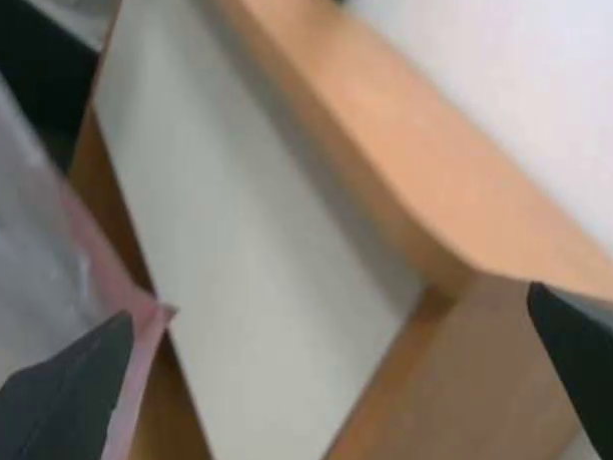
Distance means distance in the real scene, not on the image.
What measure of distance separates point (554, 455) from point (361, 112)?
324 millimetres

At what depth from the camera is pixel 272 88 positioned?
10.39 inches

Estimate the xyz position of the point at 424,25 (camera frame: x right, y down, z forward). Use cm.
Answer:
(14.1, -18.3, 59.7)

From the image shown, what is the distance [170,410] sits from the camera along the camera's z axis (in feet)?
1.892

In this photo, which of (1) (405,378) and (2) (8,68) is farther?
(2) (8,68)

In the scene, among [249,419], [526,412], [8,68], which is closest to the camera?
[249,419]

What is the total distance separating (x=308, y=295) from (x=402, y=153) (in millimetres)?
67

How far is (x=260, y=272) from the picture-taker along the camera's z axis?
0.856 ft

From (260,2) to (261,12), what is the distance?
0.021m

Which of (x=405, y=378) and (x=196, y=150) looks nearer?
(x=405, y=378)

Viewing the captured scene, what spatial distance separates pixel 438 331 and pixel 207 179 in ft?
0.550

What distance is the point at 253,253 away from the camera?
266 millimetres

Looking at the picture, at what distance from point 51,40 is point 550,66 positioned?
50.1 cm

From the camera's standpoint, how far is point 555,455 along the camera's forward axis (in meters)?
0.424

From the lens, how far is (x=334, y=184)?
0.745 feet

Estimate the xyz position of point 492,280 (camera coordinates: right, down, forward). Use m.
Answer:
(0.071, 0.014, 0.187)

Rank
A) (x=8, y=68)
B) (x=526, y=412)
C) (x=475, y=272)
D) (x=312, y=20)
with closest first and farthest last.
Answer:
(x=475, y=272) < (x=526, y=412) < (x=312, y=20) < (x=8, y=68)

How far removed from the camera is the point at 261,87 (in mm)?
270

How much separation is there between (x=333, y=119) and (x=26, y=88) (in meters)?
0.456

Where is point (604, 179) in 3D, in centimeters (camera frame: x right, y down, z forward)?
(26.4, -3.3, 43.8)

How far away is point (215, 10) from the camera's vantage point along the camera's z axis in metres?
0.311

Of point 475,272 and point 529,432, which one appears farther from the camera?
point 529,432

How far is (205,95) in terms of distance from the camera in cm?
31.3
